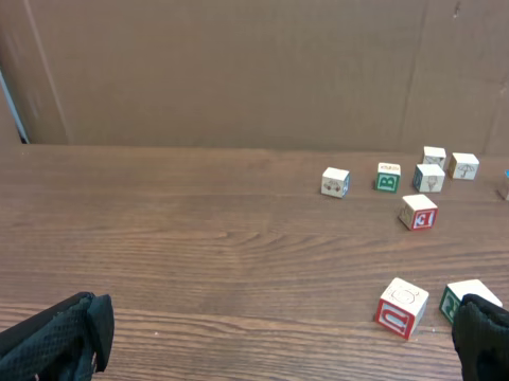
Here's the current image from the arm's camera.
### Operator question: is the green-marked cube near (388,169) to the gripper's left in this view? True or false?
false

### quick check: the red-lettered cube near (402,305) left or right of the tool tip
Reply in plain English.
My answer: right.

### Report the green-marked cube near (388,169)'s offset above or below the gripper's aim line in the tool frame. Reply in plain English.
The gripper's vertical error to the green-marked cube near (388,169), expressed in its own frame, is 0.111 m down.

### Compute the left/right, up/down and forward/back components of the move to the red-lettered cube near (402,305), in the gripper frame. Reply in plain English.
The gripper should go 0.105 m to the right, 0.129 m down and 0.134 m forward.

